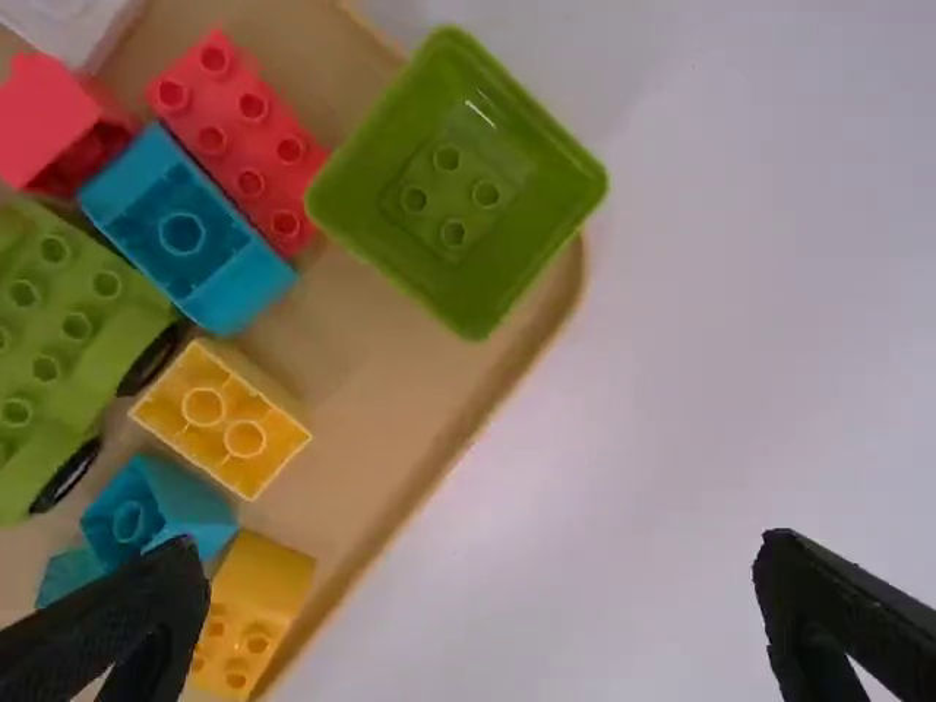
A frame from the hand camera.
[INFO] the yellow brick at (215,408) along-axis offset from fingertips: 9 cm
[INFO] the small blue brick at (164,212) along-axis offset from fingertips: 10 cm
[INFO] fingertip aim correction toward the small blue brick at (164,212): left by 10 cm / up by 4 cm
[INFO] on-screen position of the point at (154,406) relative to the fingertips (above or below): above
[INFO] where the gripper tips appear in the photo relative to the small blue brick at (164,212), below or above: below
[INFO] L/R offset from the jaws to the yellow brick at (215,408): left by 9 cm
